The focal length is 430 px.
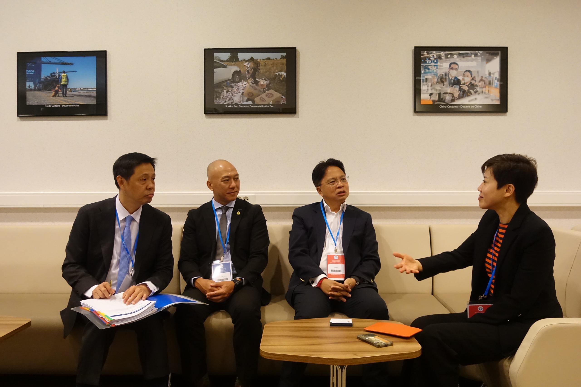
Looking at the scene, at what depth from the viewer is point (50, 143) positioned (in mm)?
3605

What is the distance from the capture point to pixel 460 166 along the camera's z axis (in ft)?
11.6

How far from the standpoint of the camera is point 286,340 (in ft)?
6.21

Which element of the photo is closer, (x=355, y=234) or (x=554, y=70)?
(x=355, y=234)

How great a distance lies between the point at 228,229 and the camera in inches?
117

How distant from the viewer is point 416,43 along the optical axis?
3523mm

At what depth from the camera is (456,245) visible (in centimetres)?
326

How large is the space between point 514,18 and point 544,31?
27 centimetres

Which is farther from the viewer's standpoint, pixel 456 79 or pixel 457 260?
pixel 456 79

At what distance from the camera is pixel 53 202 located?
3549 mm

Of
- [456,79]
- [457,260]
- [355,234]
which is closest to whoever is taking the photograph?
[457,260]

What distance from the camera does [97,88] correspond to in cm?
356

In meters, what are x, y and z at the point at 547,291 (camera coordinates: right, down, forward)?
(1.28, 0.49, 2.12)

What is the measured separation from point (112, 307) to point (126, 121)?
1825 mm

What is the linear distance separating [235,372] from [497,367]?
5.05 feet

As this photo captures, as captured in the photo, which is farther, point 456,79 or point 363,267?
point 456,79

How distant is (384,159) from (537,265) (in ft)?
5.53

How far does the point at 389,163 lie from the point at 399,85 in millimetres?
653

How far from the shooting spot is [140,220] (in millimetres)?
2680

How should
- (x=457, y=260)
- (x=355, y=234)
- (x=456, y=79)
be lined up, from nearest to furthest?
(x=457, y=260)
(x=355, y=234)
(x=456, y=79)

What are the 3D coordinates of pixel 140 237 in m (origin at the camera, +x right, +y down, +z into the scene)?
(-0.93, 0.28, 2.65)

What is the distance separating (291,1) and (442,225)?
2.20 metres

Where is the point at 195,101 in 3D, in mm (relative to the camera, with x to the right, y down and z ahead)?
(-799, -771, 3566)
